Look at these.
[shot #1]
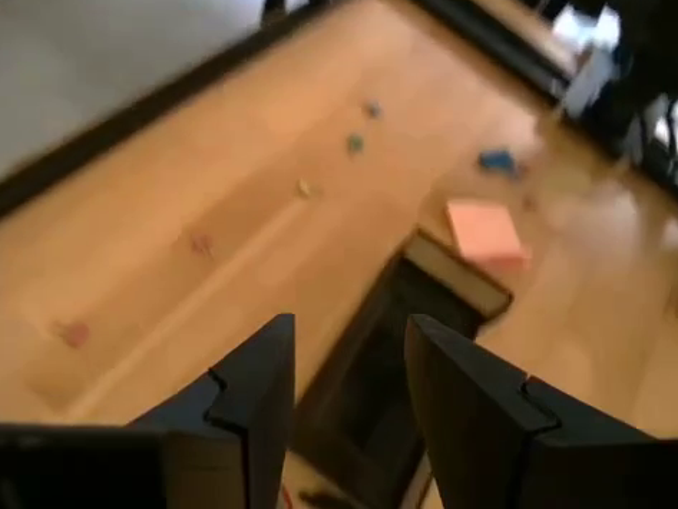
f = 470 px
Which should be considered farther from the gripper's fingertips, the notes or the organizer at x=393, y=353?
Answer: The notes
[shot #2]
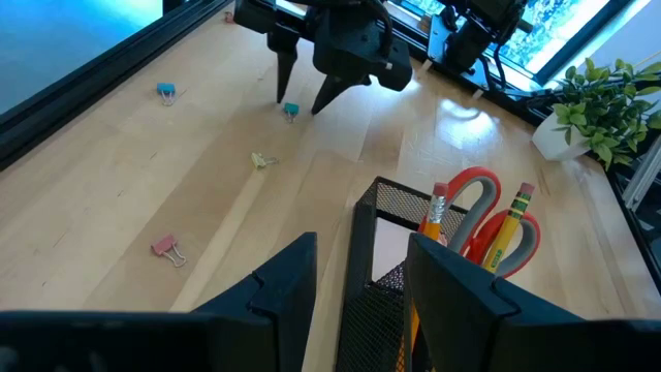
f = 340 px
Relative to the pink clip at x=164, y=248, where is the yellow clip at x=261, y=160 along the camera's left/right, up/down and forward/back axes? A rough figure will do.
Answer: 5 cm to the right, 7 cm up and 8 cm forward
